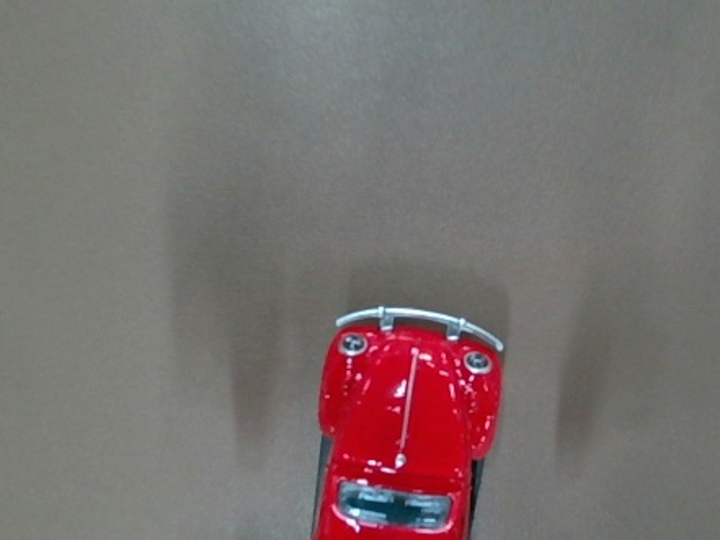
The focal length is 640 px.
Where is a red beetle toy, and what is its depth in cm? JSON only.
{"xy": [394, 508], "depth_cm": 13.7}
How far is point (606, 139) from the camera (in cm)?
15.2
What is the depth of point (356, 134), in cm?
15.5
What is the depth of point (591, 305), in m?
0.16
